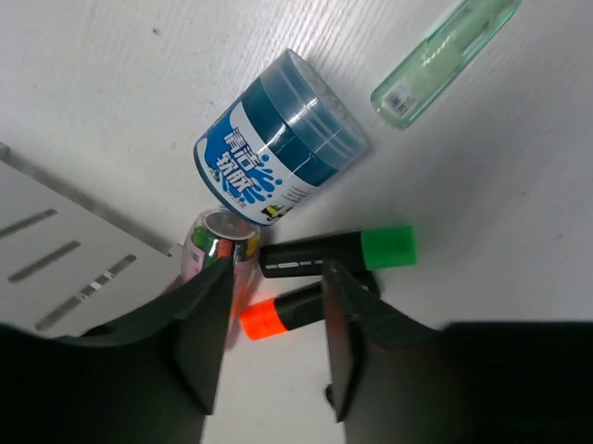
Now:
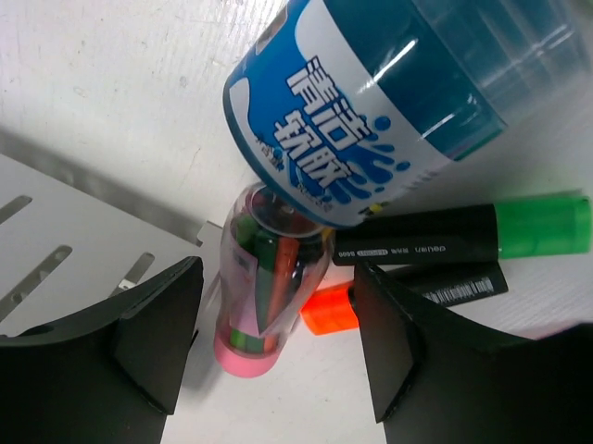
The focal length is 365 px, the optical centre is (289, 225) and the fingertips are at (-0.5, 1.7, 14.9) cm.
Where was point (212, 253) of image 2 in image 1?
[176, 263]
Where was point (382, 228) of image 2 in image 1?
[293, 247]
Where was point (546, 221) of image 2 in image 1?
[389, 241]
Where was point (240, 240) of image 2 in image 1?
[195, 242]
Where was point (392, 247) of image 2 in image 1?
[300, 260]
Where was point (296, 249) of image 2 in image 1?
[230, 246]
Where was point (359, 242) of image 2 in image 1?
[279, 256]
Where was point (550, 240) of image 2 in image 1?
[394, 255]
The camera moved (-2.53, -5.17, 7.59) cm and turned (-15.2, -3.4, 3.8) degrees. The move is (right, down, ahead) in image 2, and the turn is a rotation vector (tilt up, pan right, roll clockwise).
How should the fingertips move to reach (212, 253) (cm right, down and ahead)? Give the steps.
Same point in image 1: (176, 263)
Lens distortion: small
With the camera's turn undone = (176, 263) rotated by (15.2, 3.4, -3.8) degrees = (198, 172)
Parallax in y = 172 − 253 = -81 px
Pixels from centre = 172 − 225 = -53 px
Depth = (focal length × move down − pixels from centre × move ahead) / parallax = (365 × (-5.17) − (-53) × 7.59) / (-81) = (-1887.05 − (-402.27)) / (-81) = -1484.78 / (-81) = 18.3 cm
Right of the camera = (x − centre x) × depth / focal length = (212 − 289) × 18.3 / 365 = -3.9 cm
Down from the camera = (y − centre y) × depth / focal length = (253 − 225) × 18.3 / 365 = 1.4 cm
Offset = (right, down, depth) − fingertips = (-3.9, 1.4, 18.3) − (-0.5, 1.7, 14.9) = (-3.4, -0.3, 3.4) cm
Would closing now pinch that exact spot? no
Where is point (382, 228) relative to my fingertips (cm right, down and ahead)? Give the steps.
Same point in image 1: (293, 247)
Lens distortion: small
With the camera's turn undone = (293, 247) rotated by (15.2, 3.4, -3.8) degrees = (313, 148)
Parallax in y = 148 − 228 = -80 px
Pixels from centre = 148 − 225 = -77 px
Depth = (focal length × move down − pixels from centre × move ahead) / parallax = (365 × (-5.17) − (-77) × 7.59) / (-80) = (-1887.05 − (-584.43)) / (-80) = -1302.62 / (-80) = 16.3 cm
Right of the camera = (x − centre x) × depth / focal length = (382 − 289) × 16.3 / 365 = 4.2 cm
Down from the camera = (y − centre y) × depth / focal length = (228 − 225) × 16.3 / 365 = 0.1 cm
Offset = (right, down, depth) − fingertips = (4.2, 0.1, 16.3) − (-0.5, 1.7, 14.9) = (4.7, -1.6, 1.4) cm
Would closing now pinch that exact spot? no
